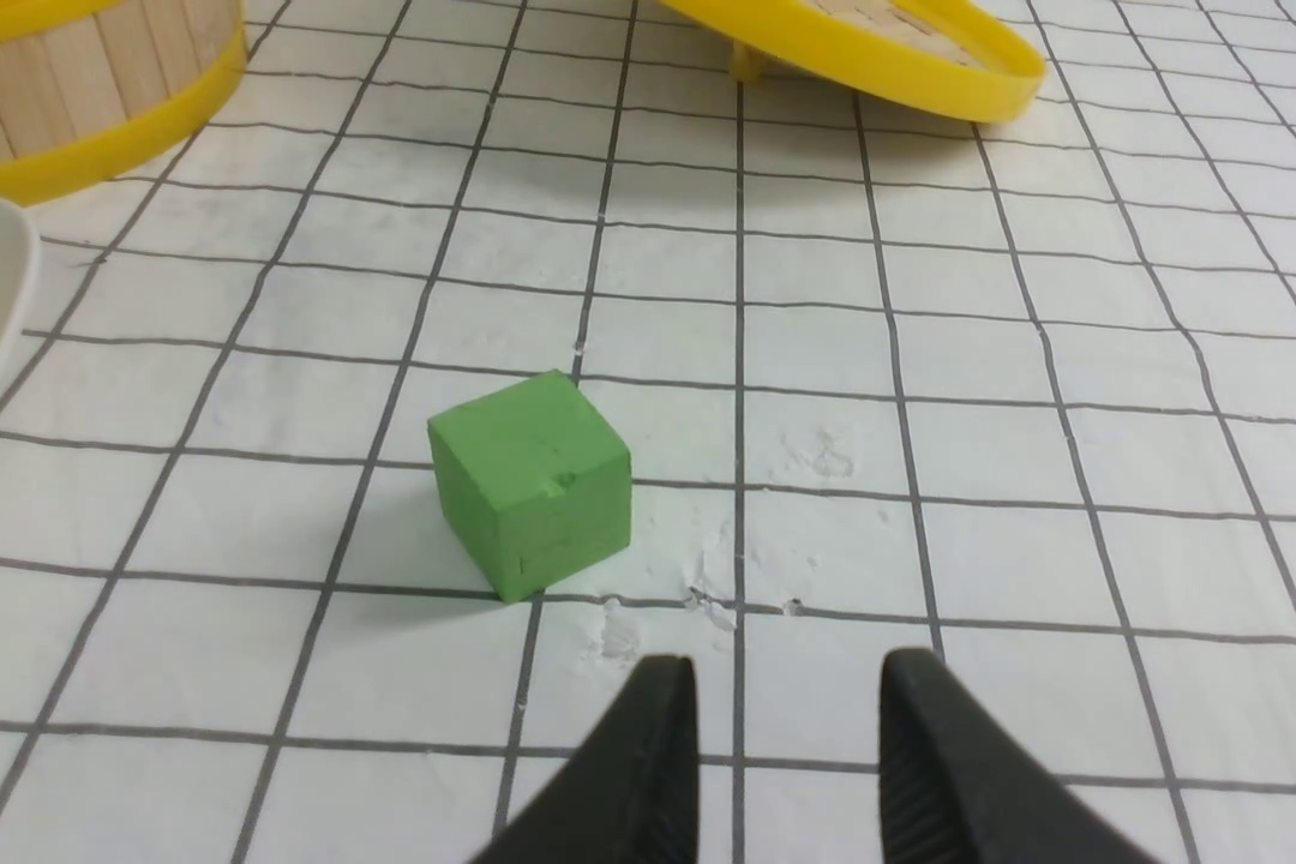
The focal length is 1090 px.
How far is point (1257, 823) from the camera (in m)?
0.23
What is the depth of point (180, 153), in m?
0.38
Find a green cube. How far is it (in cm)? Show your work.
Position in the image: (531, 454)
Edge pixels: (492, 394), (579, 569)
Span in the image = √((579 − 492)² + (569 − 394)²) = 195 px
Actual span ≈ 4.6 cm
Depth = focal length × actual span ÷ span in the image = 1090 × 4.6 ÷ 195 = 25.7 cm
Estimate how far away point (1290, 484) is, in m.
0.31
